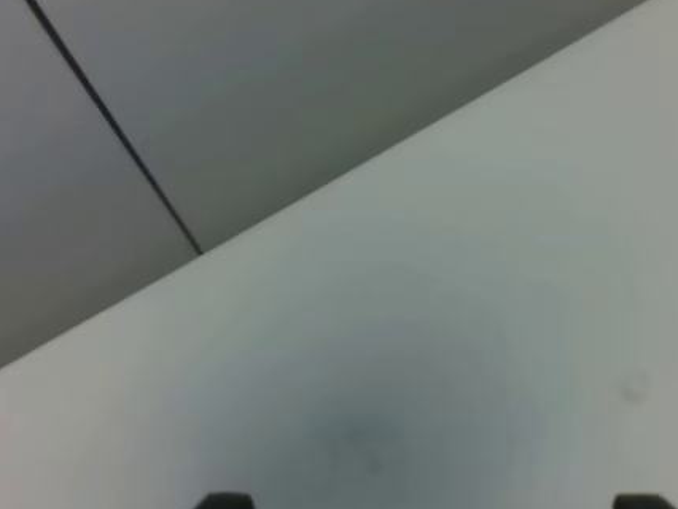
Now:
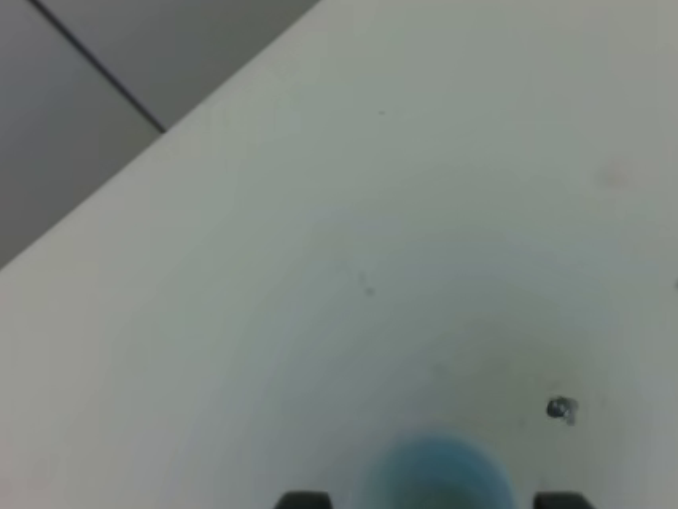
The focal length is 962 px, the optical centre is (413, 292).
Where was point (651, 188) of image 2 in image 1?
[671, 408]
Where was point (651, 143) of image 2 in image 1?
[676, 362]
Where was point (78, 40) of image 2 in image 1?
[112, 140]
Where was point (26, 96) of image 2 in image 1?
[46, 185]
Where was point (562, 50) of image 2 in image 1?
[601, 250]
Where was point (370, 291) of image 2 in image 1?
[378, 463]
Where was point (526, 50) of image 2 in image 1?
[565, 243]
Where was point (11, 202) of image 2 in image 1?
[3, 280]
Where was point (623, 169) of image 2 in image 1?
[645, 383]
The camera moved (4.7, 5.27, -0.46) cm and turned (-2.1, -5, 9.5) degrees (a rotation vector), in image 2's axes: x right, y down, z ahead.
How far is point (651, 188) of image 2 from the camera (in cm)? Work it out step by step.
In image 1: (671, 408)
Lens distortion: small
With the camera's turn undone = (671, 408) rotated by (2.1, 5, -9.5) degrees = (775, 323)
Disparity in y = 323 - 188 = 135 px
Pixels from centre = 323 - 292 = 31 px
Depth = (focal length · move down - pixels from centre · move ahead) / disparity = (962 · 5.27 - 31 · (-0.46)) / 135 = (5069.74 - (-14.26)) / 135 = 5084 / 135 = 37.7 cm
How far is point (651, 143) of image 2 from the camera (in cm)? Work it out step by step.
In image 1: (676, 362)
Lens distortion: small
With the camera's turn undone = (676, 362) rotated by (2.1, 5, -9.5) degrees = (773, 276)
Disparity in y = 276 - 143 = 133 px
Pixels from centre = 276 - 292 = -16 px
Depth = (focal length · move down - pixels from centre · move ahead) / disparity = (962 · 5.27 - (-16) · (-0.46)) / 133 = (5069.74 - 7.36) / 133 = 5062.38 / 133 = 38.1 cm
